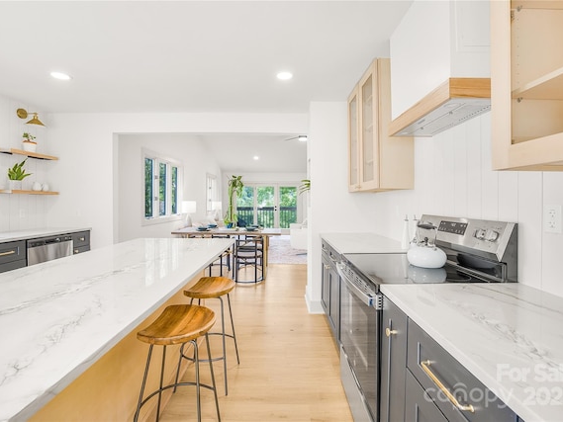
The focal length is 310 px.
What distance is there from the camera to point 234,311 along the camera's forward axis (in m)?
3.41

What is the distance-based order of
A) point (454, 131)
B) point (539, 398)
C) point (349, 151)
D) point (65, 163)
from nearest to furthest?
point (539, 398)
point (454, 131)
point (349, 151)
point (65, 163)

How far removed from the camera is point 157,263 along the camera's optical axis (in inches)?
66.6

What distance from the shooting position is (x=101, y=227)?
12.9 feet

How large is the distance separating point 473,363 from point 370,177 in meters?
2.03

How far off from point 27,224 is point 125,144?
5.64ft

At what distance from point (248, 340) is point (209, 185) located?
7110 millimetres

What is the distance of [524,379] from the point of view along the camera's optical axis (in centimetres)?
62

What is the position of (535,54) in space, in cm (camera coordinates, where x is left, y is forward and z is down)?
(-77, 92, -47)

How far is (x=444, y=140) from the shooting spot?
6.38 feet

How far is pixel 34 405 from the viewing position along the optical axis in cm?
54

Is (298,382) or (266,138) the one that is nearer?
(298,382)

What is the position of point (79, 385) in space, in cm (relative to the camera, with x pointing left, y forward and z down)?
(76, 116, 66)

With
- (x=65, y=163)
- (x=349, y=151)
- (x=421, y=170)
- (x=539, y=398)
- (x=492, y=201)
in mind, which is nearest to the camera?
(x=539, y=398)

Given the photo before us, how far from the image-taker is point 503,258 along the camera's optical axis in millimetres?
1360

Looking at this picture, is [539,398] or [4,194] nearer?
[539,398]

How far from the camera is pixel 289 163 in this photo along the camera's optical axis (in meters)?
10.2

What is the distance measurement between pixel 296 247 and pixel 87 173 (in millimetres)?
3358

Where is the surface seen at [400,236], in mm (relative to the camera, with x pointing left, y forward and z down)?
(-1036, 2684, 224)

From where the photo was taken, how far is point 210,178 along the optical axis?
9.30m

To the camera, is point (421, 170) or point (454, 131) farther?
point (421, 170)

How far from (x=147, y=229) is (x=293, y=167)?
246 inches

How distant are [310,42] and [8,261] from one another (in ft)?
10.5
